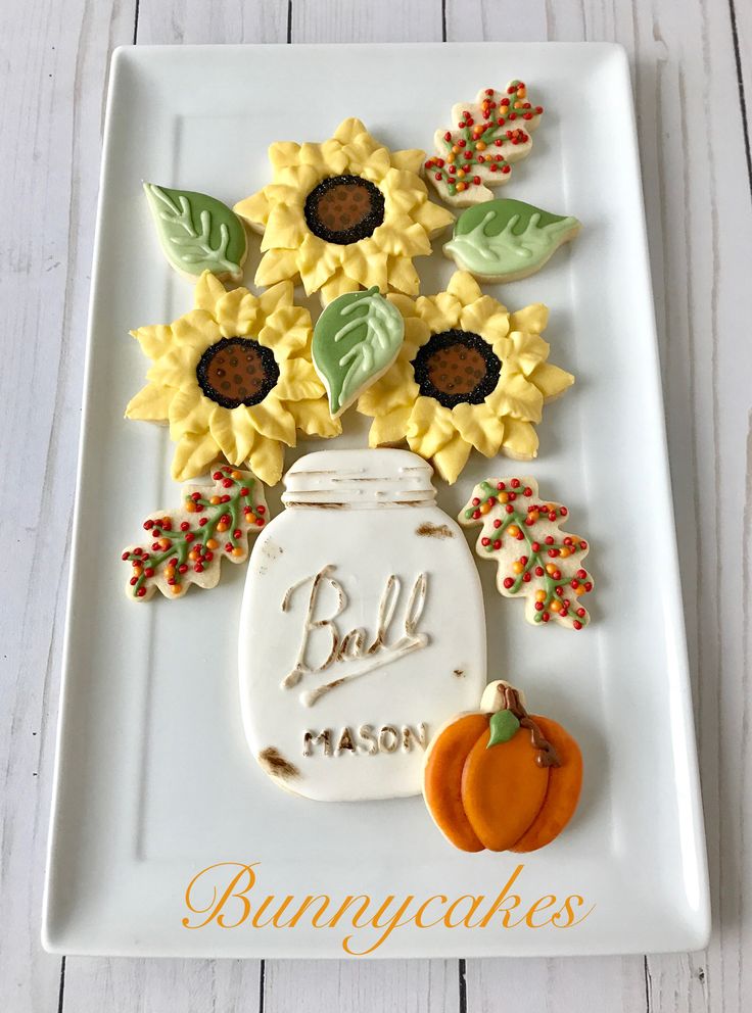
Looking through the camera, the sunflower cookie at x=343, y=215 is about 57.7cm away.
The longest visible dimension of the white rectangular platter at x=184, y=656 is 35.6cm.
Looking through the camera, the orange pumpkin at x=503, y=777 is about 49.9cm away.
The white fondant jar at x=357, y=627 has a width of 9.3cm.
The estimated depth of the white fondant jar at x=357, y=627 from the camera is 52.5cm.
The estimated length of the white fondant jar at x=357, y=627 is 13.5cm.
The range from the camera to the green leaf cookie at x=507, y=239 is 57.4cm.
